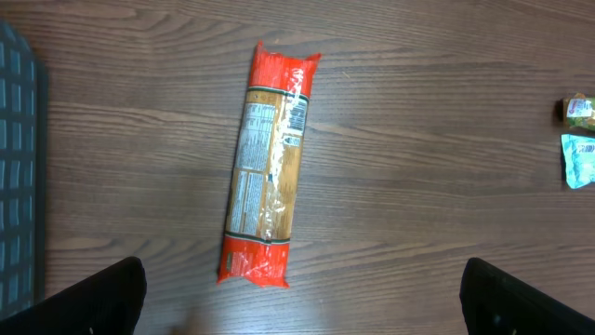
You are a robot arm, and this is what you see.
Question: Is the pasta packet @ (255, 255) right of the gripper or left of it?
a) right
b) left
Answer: b

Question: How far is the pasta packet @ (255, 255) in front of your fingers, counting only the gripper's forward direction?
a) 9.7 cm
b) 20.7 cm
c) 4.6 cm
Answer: b

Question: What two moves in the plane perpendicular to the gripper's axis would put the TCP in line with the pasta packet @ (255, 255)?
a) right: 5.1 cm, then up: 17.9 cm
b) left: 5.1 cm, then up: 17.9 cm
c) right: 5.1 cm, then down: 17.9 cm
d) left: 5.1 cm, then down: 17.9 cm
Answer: d

